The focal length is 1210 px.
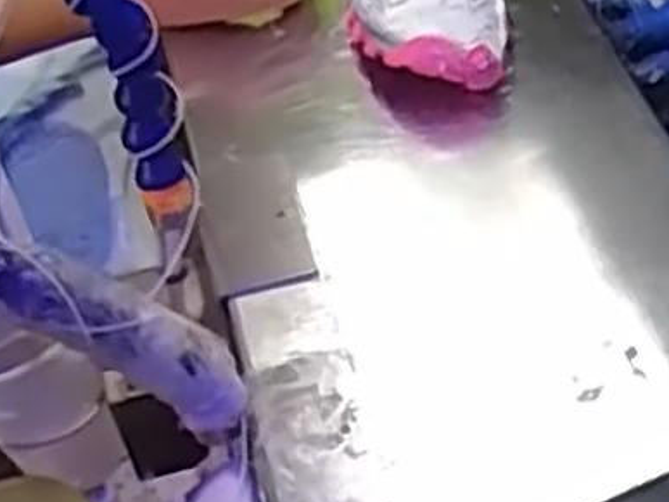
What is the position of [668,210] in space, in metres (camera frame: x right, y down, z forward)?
(0.163, -0.020, 0.580)

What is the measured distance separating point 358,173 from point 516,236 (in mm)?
94

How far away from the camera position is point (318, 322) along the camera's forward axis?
0.57 m

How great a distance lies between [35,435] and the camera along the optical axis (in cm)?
64.7

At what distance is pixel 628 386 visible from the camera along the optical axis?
0.53 m

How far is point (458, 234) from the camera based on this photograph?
23.32 inches

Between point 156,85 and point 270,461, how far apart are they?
0.656 ft

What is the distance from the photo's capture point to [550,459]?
19.46 inches

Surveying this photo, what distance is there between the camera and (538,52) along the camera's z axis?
2.281 ft

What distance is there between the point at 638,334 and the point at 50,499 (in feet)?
0.89

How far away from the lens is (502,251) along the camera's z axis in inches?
23.06

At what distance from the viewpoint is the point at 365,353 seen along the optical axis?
559 mm

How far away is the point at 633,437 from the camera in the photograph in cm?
50.6

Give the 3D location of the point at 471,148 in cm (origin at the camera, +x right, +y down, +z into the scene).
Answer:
(7.5, -5.6, 65.7)

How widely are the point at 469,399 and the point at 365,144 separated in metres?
0.18

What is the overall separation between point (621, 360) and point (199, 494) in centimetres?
20.3

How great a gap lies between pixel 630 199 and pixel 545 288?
6.8 centimetres

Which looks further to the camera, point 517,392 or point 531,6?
point 531,6

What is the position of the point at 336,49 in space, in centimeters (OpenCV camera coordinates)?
(0.2, -11.9, 72.7)
